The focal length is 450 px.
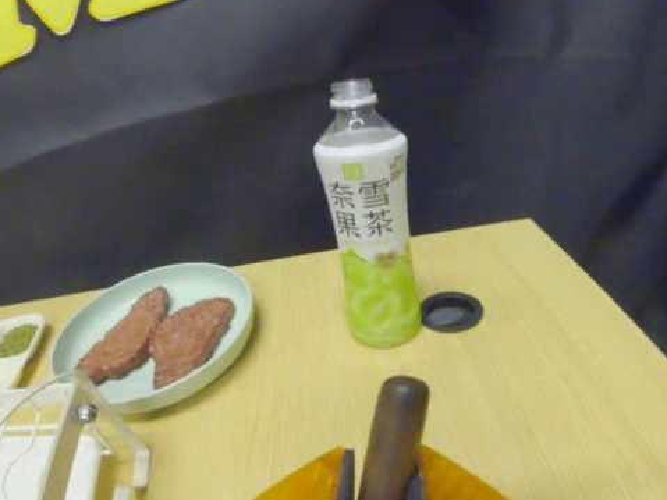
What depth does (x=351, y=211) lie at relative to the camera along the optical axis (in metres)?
0.275

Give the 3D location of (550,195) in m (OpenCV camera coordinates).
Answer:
(0.311, -0.095, 0.593)

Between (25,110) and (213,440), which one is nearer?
(213,440)

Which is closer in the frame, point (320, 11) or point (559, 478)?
point (559, 478)

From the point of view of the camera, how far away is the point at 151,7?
44.1 centimetres

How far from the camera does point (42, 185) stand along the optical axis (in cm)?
52.3

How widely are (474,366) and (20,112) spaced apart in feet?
2.108

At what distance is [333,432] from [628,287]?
0.675m

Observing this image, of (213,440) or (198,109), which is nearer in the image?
(213,440)

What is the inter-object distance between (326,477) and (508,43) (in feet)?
1.910

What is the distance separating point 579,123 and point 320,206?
1.277ft

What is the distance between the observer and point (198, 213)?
571mm

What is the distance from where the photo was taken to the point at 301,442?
10.27 inches

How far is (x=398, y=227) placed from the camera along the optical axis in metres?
0.287

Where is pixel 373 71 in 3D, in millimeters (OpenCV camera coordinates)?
(44, -250, 507)

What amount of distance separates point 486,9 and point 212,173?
0.425 meters

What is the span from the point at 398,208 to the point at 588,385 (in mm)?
189

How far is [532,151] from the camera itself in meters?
0.563

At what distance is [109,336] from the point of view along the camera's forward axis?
0.385 m

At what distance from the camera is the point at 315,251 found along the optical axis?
610 mm

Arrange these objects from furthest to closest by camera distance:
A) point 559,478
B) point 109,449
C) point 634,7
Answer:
point 634,7, point 109,449, point 559,478

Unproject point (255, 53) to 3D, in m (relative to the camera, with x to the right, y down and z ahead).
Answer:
(-0.098, -0.270, 0.485)

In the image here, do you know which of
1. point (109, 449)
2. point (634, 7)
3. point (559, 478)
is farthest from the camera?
point (634, 7)
